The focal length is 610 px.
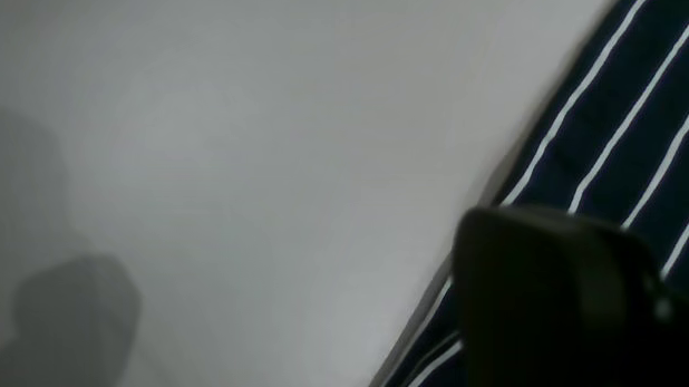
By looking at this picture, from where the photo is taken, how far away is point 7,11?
221 mm

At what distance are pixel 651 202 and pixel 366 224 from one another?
0.426 feet

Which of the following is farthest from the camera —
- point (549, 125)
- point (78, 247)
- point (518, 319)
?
point (549, 125)

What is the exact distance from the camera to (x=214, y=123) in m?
0.24

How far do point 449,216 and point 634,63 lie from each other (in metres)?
0.12

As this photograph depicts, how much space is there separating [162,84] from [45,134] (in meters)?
0.05

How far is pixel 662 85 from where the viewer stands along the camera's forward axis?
1.012ft

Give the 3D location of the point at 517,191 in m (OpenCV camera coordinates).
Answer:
(0.070, 0.000, 0.270)

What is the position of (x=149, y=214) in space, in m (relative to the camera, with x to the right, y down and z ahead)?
(-0.072, 0.007, 0.218)

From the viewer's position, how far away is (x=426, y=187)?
10.19 inches

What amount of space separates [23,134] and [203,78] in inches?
2.82

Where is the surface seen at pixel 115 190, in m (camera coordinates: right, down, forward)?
(-0.084, -0.002, 0.216)

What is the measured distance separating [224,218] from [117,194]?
0.04 metres

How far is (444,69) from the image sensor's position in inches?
10.90

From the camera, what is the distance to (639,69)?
307 millimetres

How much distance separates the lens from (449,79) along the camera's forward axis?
27.7cm

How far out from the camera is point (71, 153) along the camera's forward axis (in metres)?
0.21

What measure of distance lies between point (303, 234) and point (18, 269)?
10.6 centimetres

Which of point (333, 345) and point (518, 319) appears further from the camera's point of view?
point (333, 345)

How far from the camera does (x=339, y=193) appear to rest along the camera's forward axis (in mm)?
245

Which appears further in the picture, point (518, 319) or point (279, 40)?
point (279, 40)

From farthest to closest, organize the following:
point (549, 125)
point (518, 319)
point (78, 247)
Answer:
point (549, 125) > point (78, 247) > point (518, 319)
